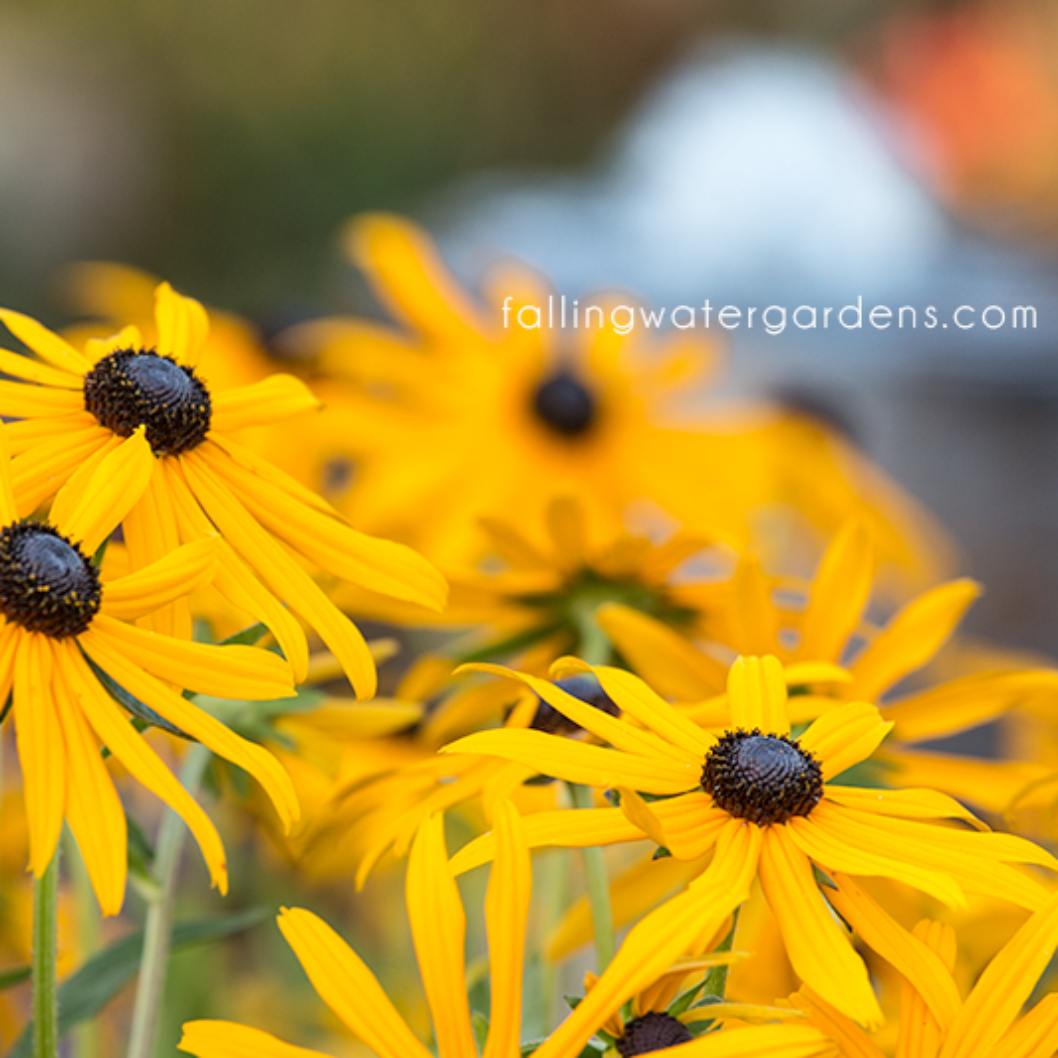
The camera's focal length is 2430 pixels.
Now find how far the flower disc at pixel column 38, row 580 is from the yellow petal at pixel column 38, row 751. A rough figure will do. 20 mm
